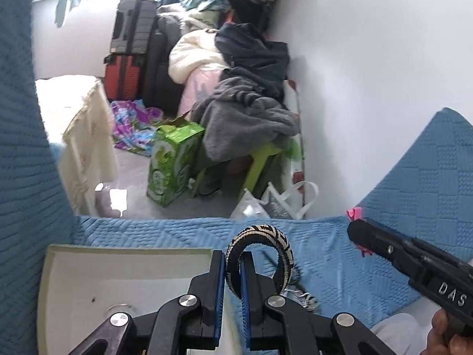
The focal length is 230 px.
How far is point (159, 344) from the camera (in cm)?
5.5
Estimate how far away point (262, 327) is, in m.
0.068
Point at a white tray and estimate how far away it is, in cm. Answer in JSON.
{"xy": [120, 278], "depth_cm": 32.9}
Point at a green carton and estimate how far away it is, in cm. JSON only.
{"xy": [173, 166], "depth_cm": 83.8}
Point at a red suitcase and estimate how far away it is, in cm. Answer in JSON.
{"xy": [120, 75], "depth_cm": 120.6}
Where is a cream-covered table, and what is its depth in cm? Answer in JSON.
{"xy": [87, 144], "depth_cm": 53.5}
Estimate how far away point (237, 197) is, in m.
1.174
